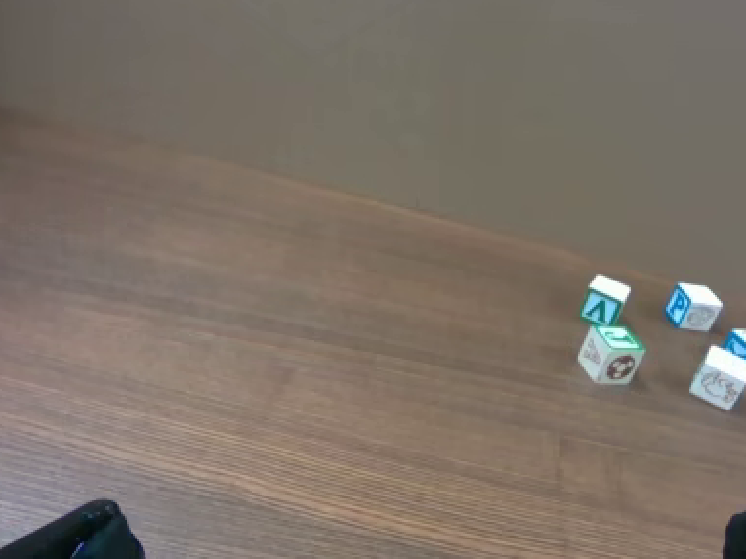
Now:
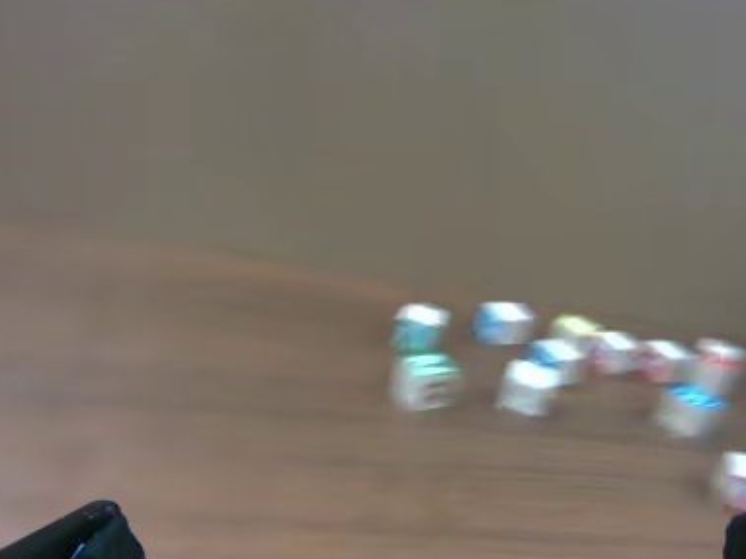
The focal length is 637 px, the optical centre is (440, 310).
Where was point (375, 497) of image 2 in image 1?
[556, 464]
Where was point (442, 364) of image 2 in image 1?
[628, 339]
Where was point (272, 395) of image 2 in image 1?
[456, 348]
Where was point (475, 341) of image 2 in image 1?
[666, 321]
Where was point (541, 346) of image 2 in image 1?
[739, 336]
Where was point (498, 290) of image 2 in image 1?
[688, 272]
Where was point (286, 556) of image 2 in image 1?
[466, 505]
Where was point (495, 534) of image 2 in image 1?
[680, 524]
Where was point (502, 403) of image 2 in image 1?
[692, 389]
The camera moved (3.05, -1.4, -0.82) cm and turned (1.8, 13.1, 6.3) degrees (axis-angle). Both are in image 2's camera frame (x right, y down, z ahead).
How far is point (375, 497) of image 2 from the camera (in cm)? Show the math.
Match in image 1: (556, 464)
Lens distortion: small
With the camera's turn undone = (556, 464) rotated by (-1.8, -13.1, -6.3) degrees = (427, 477)
Shift in x = 427 - 375 = 52 px
Pixels from centre = 427 - 440 = -13 px
Depth = (focal length × move right - pixels from centre × move ahead) / shift = (637 × 3.05 - (-13) × (-0.82)) / 52 = (1942.85 - 10.66) / 52 = 1932.19 / 52 = 37.2 cm
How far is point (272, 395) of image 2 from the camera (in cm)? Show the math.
Match in image 1: (456, 348)
Lens distortion: small
With the camera's turn undone = (456, 348) rotated by (-1.8, -13.1, -6.3) degrees = (314, 375)
Shift in x = 314 - 272 = 42 px
Pixels from centre = 314 - 440 = -126 px
Depth = (focal length × move right - pixels from centre × move ahead) / shift = (637 × 3.05 - (-126) × (-0.82)) / 42 = (1942.85 - 103.32) / 42 = 1839.53 / 42 = 43.8 cm
